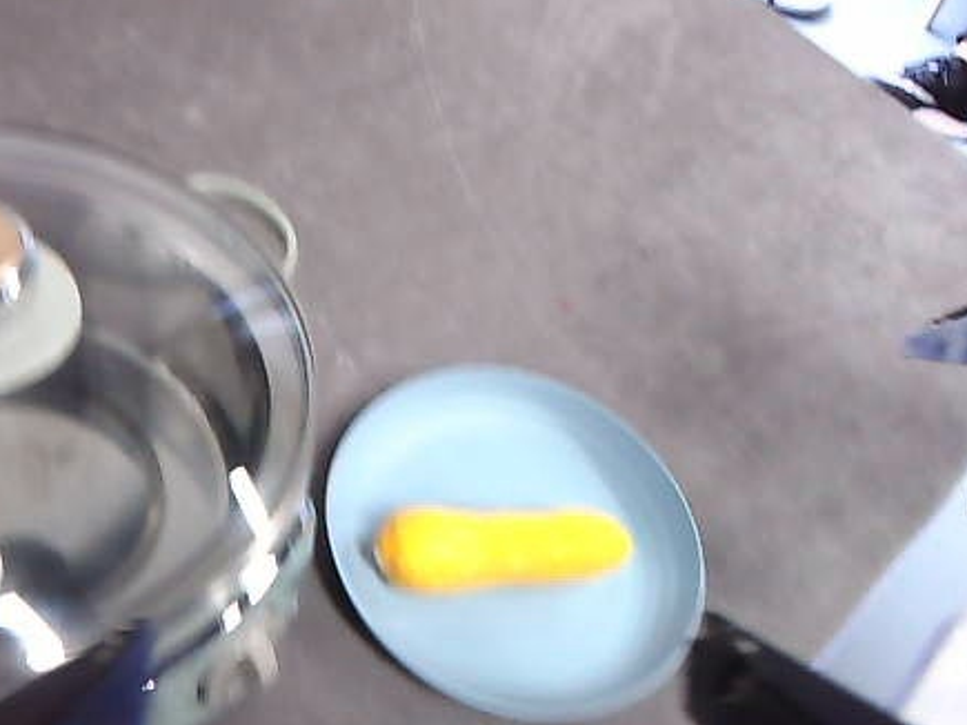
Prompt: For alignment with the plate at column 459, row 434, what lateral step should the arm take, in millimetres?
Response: Right by 20 mm

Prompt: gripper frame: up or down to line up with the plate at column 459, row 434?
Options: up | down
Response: down

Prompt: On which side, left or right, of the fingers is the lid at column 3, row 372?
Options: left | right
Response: left

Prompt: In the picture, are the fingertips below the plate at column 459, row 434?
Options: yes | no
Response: yes

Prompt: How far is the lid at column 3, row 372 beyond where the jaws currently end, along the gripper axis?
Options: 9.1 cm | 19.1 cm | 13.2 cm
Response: 19.1 cm

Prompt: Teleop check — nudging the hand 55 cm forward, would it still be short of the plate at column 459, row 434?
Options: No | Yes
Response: No

